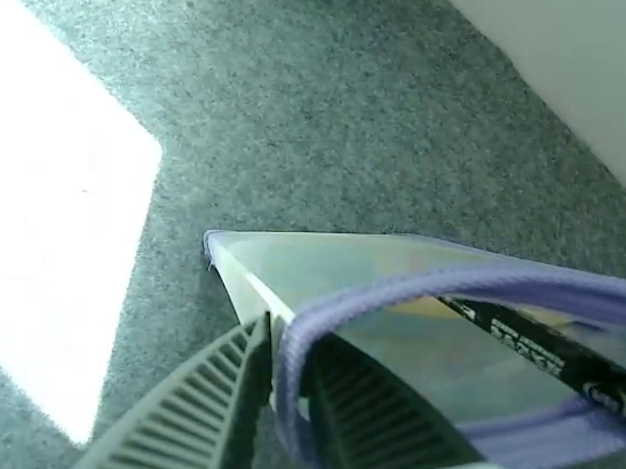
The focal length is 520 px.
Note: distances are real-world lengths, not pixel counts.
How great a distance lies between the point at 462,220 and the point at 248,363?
0.934ft

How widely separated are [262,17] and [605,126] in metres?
0.29

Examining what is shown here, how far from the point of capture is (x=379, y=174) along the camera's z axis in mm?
354

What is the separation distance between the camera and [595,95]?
41.7 centimetres

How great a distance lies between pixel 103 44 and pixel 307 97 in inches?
5.11

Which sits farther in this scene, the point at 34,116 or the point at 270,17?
the point at 270,17

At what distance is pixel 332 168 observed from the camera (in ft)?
1.12

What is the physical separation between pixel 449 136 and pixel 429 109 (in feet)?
0.08

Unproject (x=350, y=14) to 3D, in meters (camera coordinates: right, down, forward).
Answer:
(0.028, -0.166, 0.394)

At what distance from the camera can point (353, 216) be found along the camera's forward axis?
33.5 cm

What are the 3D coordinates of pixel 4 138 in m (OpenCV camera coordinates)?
(-0.162, -0.050, 0.274)

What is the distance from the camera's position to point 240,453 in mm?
95

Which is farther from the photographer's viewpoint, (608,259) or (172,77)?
(608,259)

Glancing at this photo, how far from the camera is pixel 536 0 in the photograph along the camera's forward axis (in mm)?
403

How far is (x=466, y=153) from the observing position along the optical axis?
0.39m

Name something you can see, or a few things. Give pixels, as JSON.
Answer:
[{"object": "black pen", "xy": [546, 340]}]

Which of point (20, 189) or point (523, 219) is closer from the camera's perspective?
point (20, 189)

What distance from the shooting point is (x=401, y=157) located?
0.36m
